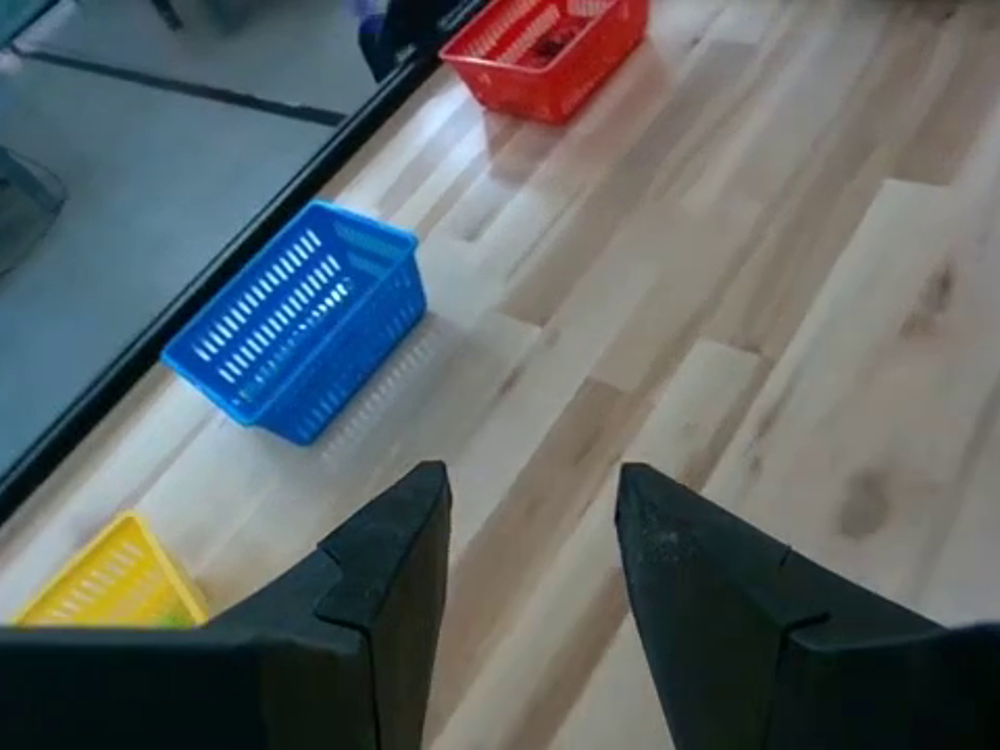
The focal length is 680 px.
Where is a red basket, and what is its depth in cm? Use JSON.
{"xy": [538, 71], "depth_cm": 47.8}
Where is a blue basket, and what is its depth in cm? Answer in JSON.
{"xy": [301, 326], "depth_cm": 49.0}
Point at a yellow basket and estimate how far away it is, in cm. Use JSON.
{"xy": [121, 586], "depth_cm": 37.4}
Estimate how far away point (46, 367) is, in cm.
217.6
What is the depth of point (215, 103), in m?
2.89
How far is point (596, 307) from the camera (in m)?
0.41
